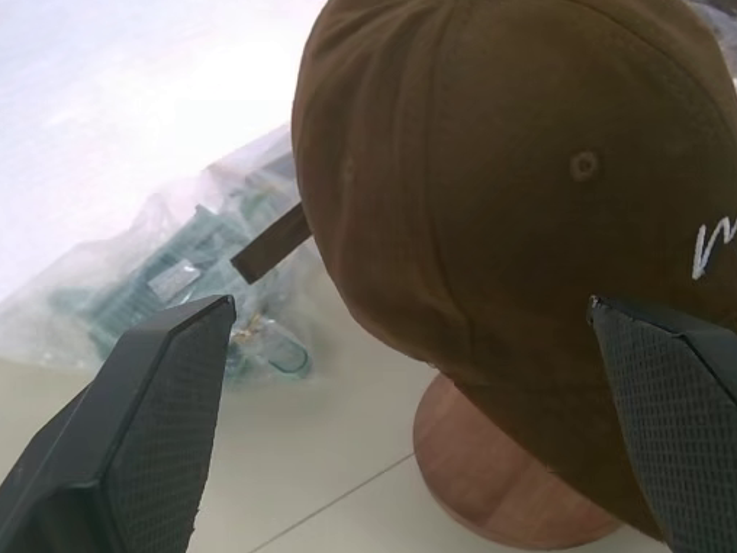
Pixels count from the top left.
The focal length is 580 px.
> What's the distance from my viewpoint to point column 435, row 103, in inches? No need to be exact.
6
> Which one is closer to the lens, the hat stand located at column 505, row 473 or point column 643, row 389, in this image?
point column 643, row 389
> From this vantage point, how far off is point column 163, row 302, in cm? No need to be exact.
47
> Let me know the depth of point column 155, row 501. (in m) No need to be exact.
0.07
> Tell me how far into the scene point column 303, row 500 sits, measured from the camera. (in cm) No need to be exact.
35
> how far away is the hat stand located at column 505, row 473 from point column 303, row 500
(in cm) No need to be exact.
12
